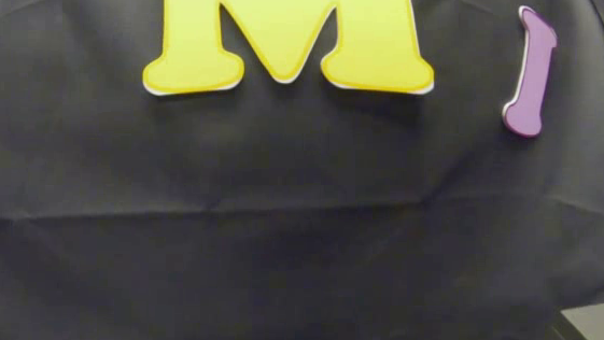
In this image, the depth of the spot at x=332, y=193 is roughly 46 centimetres.
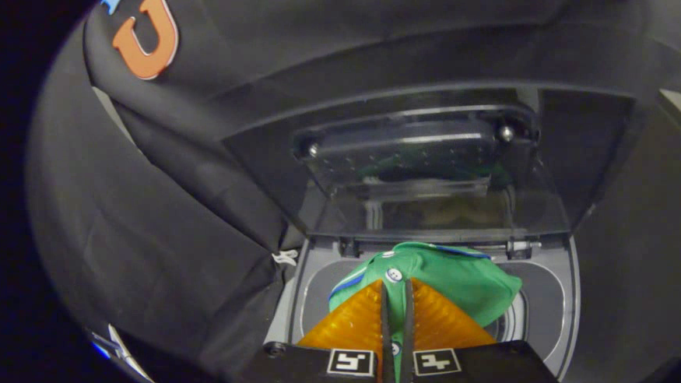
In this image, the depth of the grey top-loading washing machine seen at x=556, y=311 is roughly 15 centimetres.
